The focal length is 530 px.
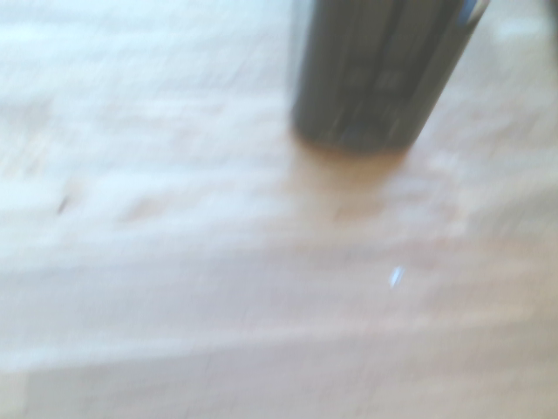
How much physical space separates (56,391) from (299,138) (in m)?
0.192

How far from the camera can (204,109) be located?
1.071 feet

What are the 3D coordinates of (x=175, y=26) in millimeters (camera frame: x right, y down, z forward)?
(-67, -120, 346)

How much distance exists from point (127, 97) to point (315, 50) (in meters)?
0.123

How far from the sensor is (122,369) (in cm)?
26.8

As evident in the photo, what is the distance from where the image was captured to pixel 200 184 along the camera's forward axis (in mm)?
309

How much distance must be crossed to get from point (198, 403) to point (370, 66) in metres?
0.190

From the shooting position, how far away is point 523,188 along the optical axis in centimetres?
33.0

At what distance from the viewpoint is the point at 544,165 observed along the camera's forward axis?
33.6 centimetres

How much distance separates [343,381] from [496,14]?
0.910 ft

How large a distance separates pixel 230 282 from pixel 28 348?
10.6 cm

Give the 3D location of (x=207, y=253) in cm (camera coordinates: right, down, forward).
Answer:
(-3.9, 2.4, 29.5)

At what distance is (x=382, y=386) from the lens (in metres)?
0.279

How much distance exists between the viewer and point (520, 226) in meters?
0.321

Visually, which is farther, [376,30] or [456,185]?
[456,185]

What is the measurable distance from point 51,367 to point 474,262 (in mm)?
236

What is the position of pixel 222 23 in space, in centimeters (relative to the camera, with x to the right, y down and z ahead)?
(-3.7, -12.4, 35.0)

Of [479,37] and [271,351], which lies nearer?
[271,351]

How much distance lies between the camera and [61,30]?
13.23 inches

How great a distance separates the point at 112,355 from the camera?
27.0 cm

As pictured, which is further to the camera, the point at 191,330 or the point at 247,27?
the point at 247,27
